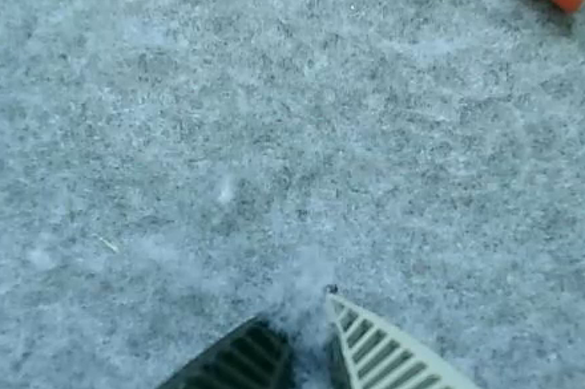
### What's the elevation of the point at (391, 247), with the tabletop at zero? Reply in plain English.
Its height is 0.0 inches.

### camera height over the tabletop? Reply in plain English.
The camera is at 5.2 inches.

